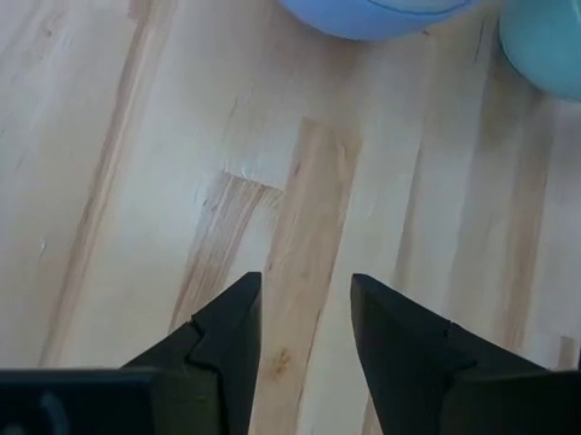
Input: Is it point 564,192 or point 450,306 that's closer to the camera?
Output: Point 450,306.
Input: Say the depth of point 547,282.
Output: Approx. 0.311 metres.
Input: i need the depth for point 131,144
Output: Approx. 0.201 metres.
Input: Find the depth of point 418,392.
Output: Approx. 0.068 metres.
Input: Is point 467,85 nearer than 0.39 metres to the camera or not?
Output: Yes.
